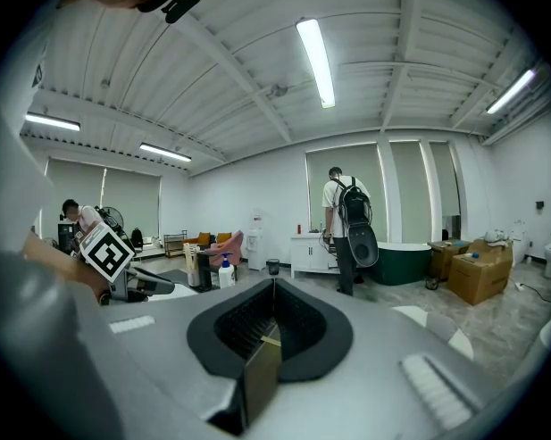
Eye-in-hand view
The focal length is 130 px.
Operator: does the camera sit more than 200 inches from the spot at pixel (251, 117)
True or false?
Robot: false
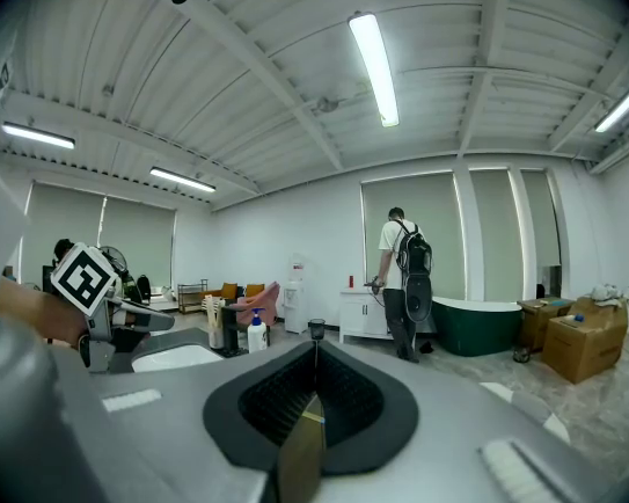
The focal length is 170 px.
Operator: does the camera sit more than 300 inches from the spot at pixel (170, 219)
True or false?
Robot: false
